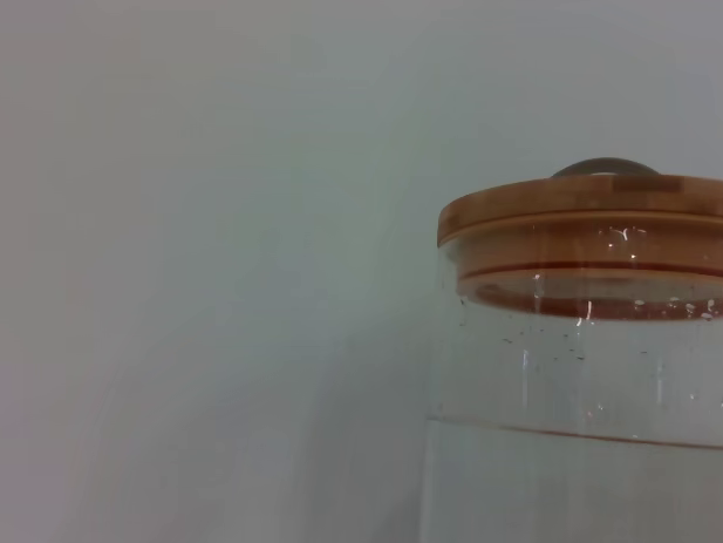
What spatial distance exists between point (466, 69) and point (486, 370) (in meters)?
0.24

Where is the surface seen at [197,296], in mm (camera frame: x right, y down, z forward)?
(-92, 14, 402)

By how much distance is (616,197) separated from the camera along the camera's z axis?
24.8cm

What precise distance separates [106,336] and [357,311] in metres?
0.14

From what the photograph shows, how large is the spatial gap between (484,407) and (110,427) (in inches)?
8.29

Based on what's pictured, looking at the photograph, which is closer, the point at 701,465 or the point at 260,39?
the point at 701,465

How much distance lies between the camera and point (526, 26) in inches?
18.26

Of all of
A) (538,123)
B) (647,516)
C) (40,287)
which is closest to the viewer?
(647,516)

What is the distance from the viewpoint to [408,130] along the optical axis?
0.44 meters

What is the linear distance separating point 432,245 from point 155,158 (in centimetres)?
17.0

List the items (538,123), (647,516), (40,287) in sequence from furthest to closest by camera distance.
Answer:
(538,123), (40,287), (647,516)

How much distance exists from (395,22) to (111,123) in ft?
0.61

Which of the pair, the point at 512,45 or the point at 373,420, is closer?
the point at 373,420

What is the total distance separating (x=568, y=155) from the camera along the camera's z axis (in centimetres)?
44.8

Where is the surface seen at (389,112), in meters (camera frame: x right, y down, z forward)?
(0.017, -0.098, 0.440)

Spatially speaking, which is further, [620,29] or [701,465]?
[620,29]

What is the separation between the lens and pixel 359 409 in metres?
0.40

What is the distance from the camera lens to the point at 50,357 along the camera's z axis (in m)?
0.39

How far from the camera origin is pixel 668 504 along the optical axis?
9.59 inches

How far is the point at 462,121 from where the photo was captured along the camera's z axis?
0.45 metres

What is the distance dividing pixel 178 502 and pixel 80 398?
77mm

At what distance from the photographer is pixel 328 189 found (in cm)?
42.5

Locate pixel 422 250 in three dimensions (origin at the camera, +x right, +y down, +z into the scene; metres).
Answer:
(0.036, -0.013, 0.424)
